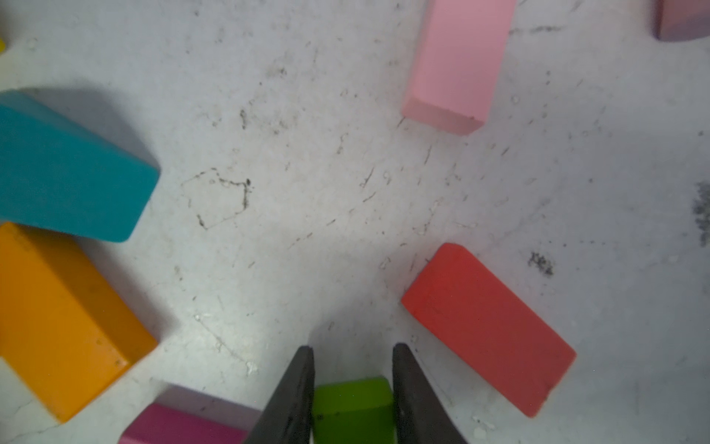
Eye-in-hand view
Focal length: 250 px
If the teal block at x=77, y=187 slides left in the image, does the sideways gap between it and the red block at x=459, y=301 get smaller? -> no
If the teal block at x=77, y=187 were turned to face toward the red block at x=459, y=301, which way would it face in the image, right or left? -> right
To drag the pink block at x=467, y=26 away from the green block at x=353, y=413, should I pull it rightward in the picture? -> yes
